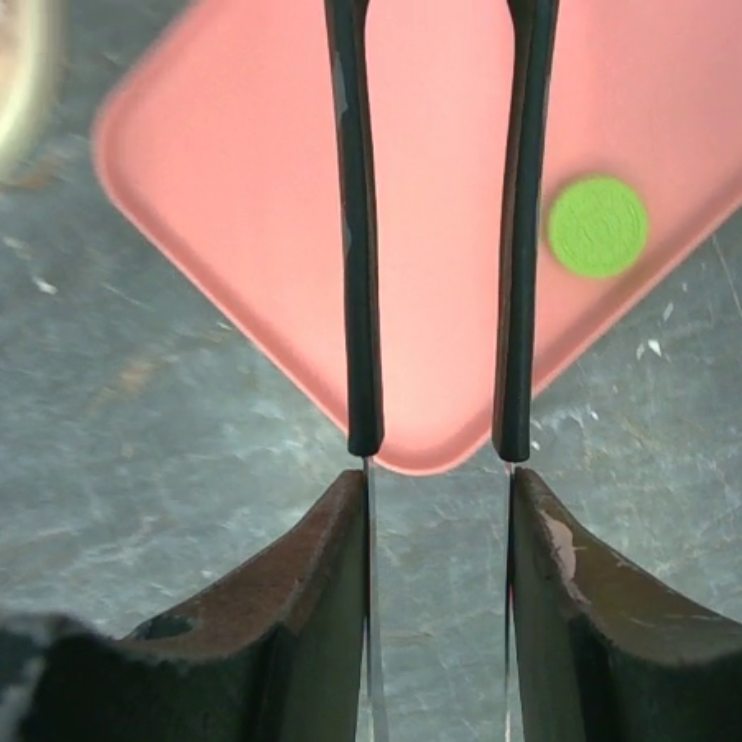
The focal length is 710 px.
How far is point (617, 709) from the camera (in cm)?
5.7
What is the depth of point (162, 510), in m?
0.350
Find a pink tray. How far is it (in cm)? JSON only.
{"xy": [701, 83], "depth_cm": 30.8}
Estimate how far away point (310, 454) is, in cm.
34.4
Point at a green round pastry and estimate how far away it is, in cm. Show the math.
Position in the image: (599, 226)
Opposite edges: (597, 176), (597, 277)
Span in the image = 277 - 176 = 101 px
True span: about 4.3 cm
Depth = focal length * true span / span in the image = 710 * 4.3 / 101 = 30.2 cm
